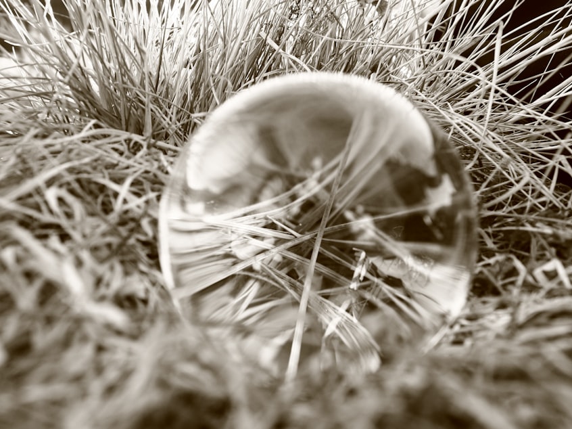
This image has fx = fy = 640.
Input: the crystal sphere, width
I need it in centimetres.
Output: 8.0 cm or so.
